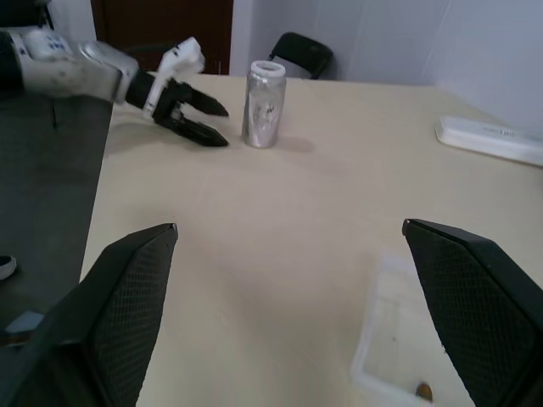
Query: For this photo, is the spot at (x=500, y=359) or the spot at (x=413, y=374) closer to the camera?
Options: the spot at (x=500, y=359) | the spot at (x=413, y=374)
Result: the spot at (x=500, y=359)
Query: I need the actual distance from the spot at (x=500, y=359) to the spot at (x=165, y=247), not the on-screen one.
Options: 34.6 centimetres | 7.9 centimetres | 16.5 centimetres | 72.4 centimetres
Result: 7.9 centimetres
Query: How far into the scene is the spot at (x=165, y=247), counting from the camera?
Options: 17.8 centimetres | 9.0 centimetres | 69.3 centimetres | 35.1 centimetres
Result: 9.0 centimetres
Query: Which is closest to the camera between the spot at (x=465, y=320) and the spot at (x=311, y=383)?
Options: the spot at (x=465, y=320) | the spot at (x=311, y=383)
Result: the spot at (x=465, y=320)
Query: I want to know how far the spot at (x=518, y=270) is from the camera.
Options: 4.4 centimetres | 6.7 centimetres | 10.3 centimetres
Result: 6.7 centimetres
